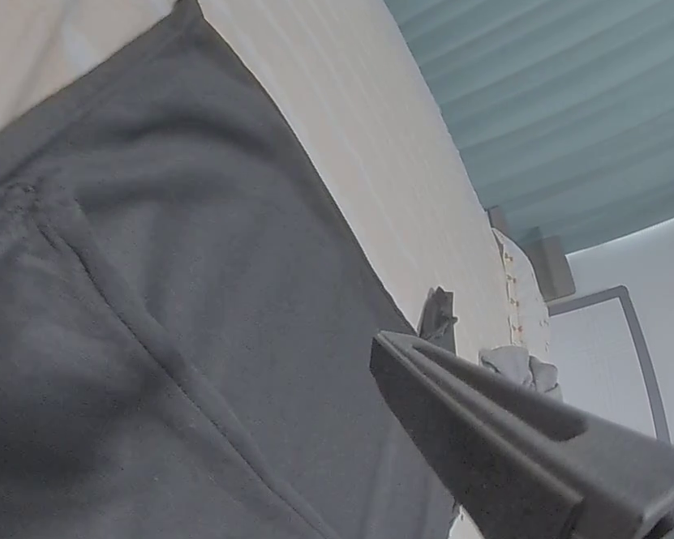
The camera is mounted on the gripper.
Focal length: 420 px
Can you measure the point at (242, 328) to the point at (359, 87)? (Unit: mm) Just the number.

410

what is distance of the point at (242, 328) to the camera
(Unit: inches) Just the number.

8.4

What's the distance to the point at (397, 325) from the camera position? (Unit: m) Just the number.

0.416

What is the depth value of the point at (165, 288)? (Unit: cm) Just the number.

16.8

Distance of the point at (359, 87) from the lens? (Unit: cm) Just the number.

52.1

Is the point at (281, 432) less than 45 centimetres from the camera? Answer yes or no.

yes

